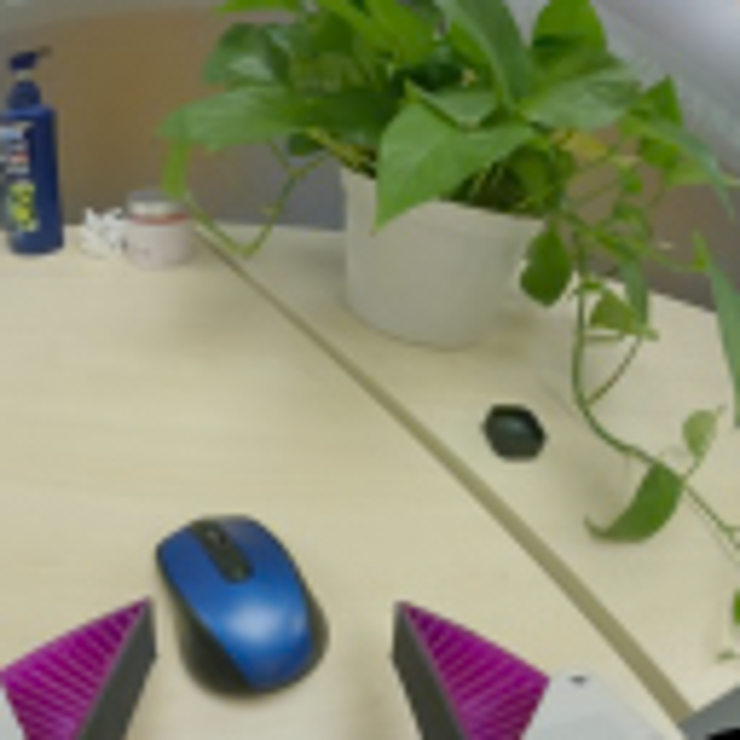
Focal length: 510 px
**Tell me how far it is between pixel (361, 696) and pixel (245, 528). (Unit: cm) No need to be exact.**
9

**Tell me how far it is between pixel (106, 656) and pixel (685, 465). (Unit: cm) No need to be exact.**
45

**Tell me how far it is between pixel (361, 118) and pixel (656, 598). (Unit: cm) No need to be exact.**
35

**What is the range offset of pixel (245, 528) behind pixel (361, 696)? (Unit: cm) No need to be exact.**
3

**camera-to-pixel (685, 465) minus camera-to-pixel (106, 656)? (Unit: cm) No need to be exact.**
28

**Are the camera and pixel (656, 598) separated by more than 10 centimetres? Write 1 for yes and 0 for no.**
1

**Checking: how far is pixel (361, 118) from my camera right now? (Unit: cm) No need to be exact.**
28

**Need depth of pixel (633, 436) from the camera. (Unit: cm) No need to be exact.**
40

